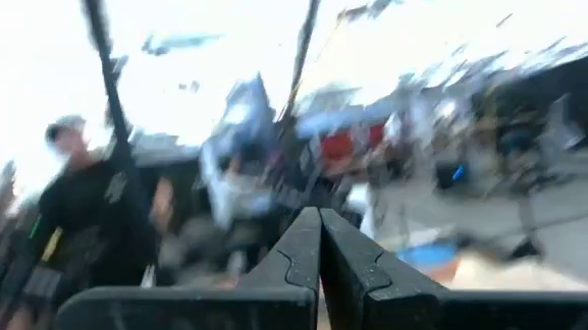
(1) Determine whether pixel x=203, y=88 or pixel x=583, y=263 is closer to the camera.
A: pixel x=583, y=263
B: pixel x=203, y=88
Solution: A
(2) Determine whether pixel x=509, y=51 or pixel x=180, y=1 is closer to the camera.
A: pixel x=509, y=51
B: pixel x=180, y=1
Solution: B
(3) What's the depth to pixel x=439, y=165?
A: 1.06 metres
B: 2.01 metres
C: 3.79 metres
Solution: C
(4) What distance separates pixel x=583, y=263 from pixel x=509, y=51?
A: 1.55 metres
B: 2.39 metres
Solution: B
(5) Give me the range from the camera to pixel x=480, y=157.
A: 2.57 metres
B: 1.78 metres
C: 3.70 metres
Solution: C
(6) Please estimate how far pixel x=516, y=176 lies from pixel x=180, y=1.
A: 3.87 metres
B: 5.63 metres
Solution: A
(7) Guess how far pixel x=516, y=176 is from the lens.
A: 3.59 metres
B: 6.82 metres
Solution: A
